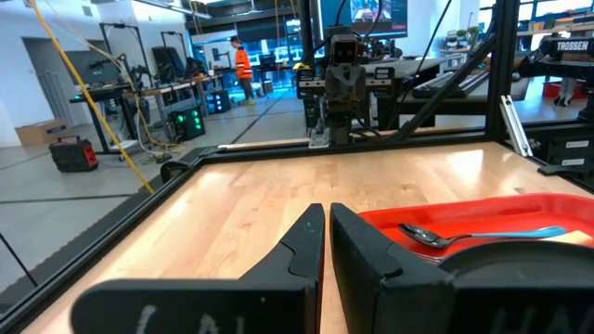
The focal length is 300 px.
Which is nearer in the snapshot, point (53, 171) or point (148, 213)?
point (148, 213)

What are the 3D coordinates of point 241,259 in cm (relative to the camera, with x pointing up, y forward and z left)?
(-11.9, 40.1, 7.7)

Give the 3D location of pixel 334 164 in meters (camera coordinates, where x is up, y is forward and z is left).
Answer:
(0.012, 0.687, -0.081)

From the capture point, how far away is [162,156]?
13.169ft

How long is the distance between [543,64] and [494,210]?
699 millimetres

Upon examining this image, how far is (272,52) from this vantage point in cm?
549.7

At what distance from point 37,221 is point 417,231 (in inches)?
130.85

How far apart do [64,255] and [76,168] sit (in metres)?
2.439

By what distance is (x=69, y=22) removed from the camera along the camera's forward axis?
4525 millimetres

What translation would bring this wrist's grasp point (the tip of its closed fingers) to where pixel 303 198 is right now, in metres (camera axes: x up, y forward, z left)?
(-0.032, 0.442, 0.003)

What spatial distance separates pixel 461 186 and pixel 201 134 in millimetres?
4849

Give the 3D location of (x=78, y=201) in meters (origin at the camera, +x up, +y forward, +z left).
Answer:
(-0.314, 2.937, 2.181)

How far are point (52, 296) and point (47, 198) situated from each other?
359.5cm

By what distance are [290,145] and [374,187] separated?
32.5 centimetres

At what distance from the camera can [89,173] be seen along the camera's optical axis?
12.316ft

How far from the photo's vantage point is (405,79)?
1053 mm

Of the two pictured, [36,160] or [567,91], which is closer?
[567,91]

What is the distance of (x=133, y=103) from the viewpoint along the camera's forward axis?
14.676 ft

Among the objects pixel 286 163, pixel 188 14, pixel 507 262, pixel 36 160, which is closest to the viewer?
pixel 507 262

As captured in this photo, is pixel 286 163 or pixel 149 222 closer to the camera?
pixel 149 222

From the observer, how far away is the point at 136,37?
16.184 ft

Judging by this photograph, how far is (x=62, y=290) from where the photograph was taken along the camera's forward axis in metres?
0.376

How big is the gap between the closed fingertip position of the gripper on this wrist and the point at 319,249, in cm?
3.7

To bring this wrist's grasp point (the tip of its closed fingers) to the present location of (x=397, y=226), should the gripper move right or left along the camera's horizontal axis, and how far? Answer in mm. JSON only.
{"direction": "right", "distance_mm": 128}

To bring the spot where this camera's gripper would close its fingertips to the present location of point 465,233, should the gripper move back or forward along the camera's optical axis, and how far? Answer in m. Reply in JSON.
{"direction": "forward", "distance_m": 0.281}

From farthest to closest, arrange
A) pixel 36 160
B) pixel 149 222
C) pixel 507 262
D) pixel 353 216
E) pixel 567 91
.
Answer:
pixel 36 160, pixel 567 91, pixel 149 222, pixel 507 262, pixel 353 216

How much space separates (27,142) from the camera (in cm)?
478.5
